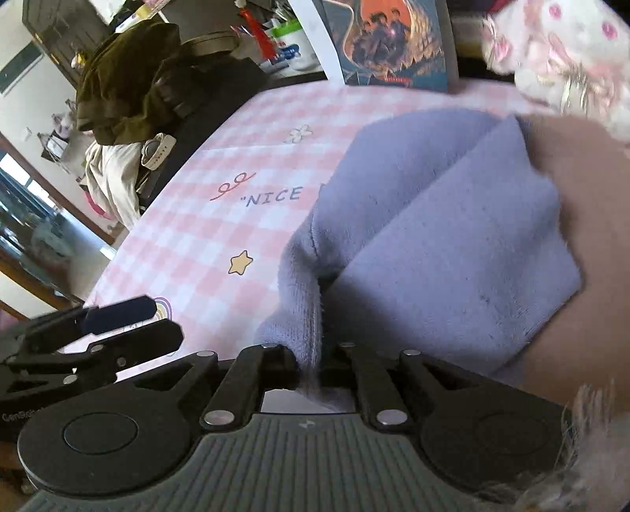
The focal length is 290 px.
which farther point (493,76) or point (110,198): Point (110,198)
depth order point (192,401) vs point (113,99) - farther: Point (113,99)
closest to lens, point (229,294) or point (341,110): Point (229,294)
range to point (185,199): 0.371 m
